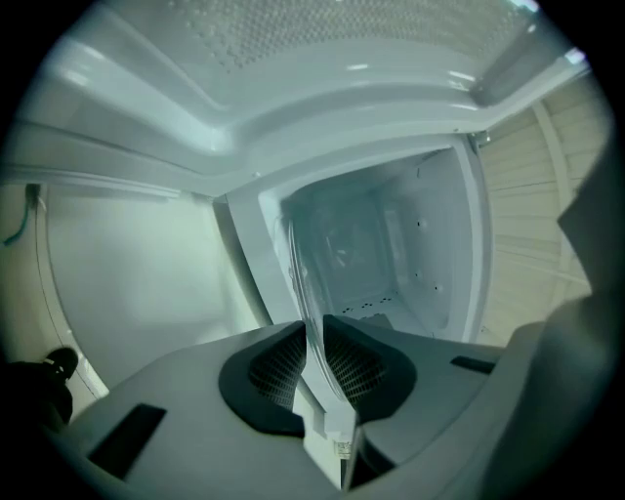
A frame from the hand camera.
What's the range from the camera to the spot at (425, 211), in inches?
7.1

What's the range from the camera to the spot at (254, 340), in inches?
2.9

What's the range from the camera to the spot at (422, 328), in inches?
8.9

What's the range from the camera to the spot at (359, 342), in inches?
2.7

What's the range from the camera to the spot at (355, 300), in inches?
15.0

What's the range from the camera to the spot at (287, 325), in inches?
3.7

